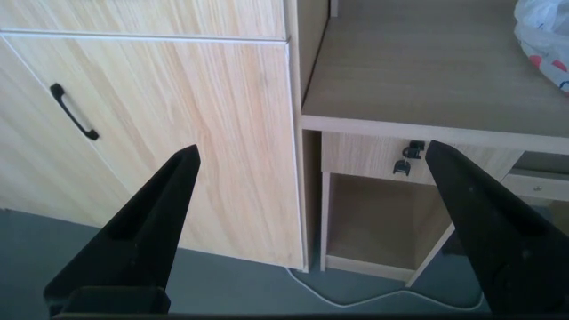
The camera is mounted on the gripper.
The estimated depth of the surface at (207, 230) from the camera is 89cm.
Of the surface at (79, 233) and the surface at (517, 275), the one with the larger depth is the surface at (79, 233).
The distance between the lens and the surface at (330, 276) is 96cm.
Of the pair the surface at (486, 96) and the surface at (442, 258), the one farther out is the surface at (442, 258).
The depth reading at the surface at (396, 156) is 46cm.
